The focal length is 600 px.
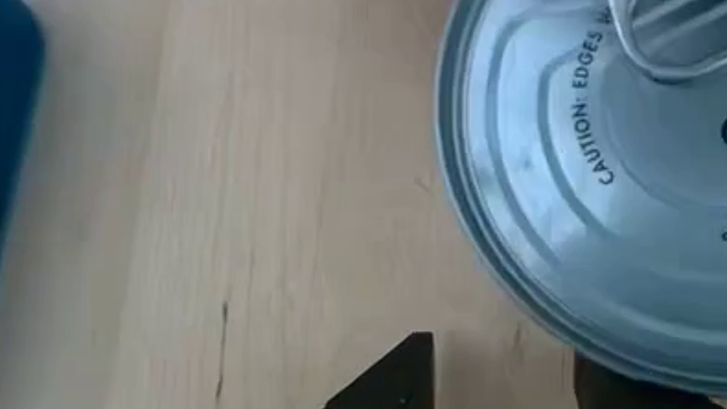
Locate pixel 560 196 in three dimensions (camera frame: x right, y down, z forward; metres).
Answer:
(0.028, -0.001, 0.083)

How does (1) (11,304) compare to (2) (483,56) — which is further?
(1) (11,304)

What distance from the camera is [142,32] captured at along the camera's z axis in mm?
173

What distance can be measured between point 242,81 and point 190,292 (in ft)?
0.178

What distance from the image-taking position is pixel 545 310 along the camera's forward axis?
79mm

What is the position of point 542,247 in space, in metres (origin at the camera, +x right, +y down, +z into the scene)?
(0.025, 0.006, 0.081)

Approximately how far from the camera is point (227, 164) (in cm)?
15.5

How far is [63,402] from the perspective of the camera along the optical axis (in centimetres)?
15.0

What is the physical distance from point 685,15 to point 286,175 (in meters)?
0.094

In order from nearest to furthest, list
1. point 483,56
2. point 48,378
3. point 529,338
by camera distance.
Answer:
point 483,56
point 529,338
point 48,378

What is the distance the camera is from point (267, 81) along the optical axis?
0.158 meters

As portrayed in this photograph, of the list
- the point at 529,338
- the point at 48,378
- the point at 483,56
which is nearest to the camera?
the point at 483,56

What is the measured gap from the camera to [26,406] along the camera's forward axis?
152 millimetres

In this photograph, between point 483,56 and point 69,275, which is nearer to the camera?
point 483,56

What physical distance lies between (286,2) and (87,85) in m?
0.058

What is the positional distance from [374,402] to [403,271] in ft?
0.203

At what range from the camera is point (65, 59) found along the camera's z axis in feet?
0.582

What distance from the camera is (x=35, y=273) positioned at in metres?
0.161

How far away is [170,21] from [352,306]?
0.306 ft

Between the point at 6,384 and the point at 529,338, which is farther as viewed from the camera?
the point at 6,384

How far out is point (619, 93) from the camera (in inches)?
3.43

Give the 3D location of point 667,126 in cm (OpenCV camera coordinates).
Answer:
(4.5, -1.2, 8.4)
